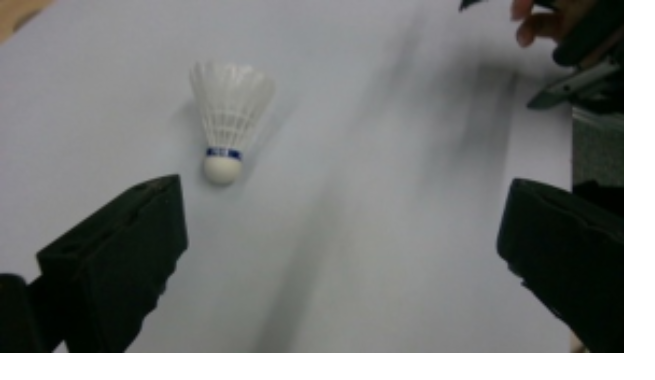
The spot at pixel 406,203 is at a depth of 247 mm.
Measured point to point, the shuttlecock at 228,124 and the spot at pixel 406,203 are 145 mm apart.
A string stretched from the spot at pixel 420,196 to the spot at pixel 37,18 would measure 373 mm.
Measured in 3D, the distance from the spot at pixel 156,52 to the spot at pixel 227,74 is 118 mm.
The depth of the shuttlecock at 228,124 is 223 mm.
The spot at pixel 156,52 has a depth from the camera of 287 mm.
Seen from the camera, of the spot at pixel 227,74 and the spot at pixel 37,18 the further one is the spot at pixel 37,18.
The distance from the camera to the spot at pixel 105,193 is 227 mm.
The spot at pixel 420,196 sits 251 mm from the camera.
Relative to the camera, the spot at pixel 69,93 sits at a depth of 259 mm.
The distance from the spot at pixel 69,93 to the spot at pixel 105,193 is 100 mm.
